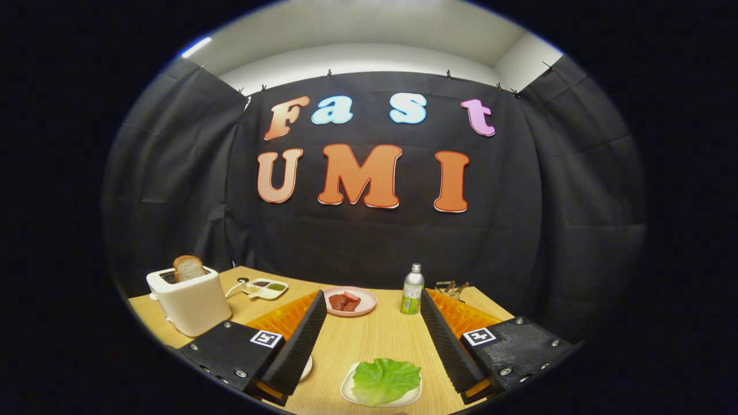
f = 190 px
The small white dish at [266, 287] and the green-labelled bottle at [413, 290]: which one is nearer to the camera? That's the green-labelled bottle.
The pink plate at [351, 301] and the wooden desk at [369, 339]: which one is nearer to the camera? That's the wooden desk.
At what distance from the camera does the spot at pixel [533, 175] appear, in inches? Somewhere near 29.1 inches.
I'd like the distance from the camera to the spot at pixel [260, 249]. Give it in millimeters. It's roughly 966 millimeters from the lens.
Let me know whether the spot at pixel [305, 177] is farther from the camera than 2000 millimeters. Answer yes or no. no
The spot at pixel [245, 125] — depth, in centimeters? 96.2 centimeters.
